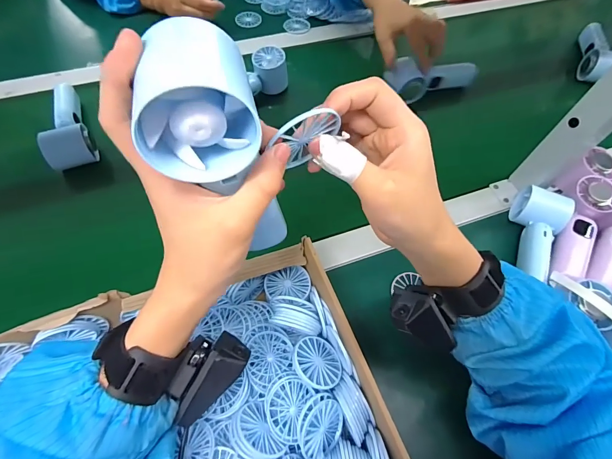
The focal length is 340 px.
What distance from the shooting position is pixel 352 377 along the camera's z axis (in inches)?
12.67

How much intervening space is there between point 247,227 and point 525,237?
40.1cm

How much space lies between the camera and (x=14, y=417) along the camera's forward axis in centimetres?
20.0

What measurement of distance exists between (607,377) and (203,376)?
0.31 meters

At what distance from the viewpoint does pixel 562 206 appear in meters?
0.43

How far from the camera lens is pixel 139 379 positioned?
21.0 cm

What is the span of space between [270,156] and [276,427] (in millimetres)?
239

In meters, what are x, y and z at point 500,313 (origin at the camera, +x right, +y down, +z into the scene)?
(0.151, 0.065, 0.264)

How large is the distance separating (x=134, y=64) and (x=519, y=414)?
35.4 centimetres

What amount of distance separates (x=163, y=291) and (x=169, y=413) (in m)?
0.09

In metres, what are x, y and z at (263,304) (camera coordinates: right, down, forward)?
(-0.047, 0.082, 0.372)

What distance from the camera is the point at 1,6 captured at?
2.293ft

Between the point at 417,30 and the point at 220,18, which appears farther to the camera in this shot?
the point at 220,18

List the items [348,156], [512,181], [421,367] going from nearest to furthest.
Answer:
1. [348,156]
2. [421,367]
3. [512,181]

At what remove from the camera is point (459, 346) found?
287 mm

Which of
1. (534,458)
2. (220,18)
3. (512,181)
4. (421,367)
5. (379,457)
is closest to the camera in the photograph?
(534,458)

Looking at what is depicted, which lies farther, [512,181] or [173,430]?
[512,181]

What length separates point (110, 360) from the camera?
215mm

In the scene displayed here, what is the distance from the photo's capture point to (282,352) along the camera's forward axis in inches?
13.40

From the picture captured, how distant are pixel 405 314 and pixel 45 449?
23.9 centimetres

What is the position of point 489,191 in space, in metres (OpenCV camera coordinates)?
(0.270, -0.056, 0.501)

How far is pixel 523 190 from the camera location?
46.9cm

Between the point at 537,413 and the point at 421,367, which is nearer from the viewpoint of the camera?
the point at 537,413
